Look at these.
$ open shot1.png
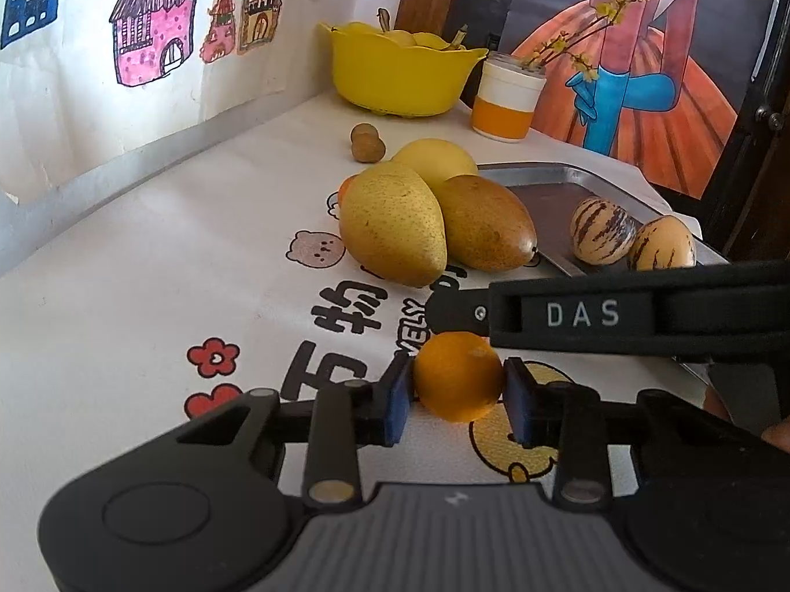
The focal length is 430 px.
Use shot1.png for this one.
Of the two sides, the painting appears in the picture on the left.
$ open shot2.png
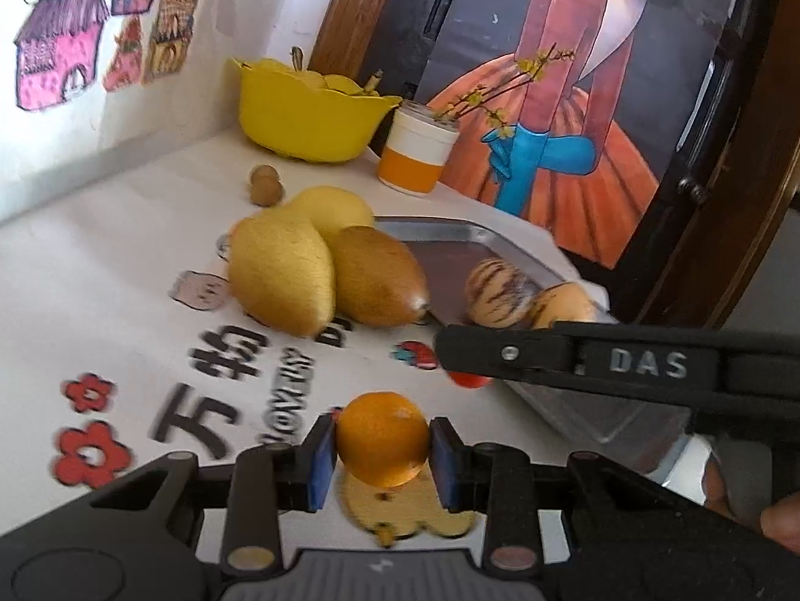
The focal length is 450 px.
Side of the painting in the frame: left.
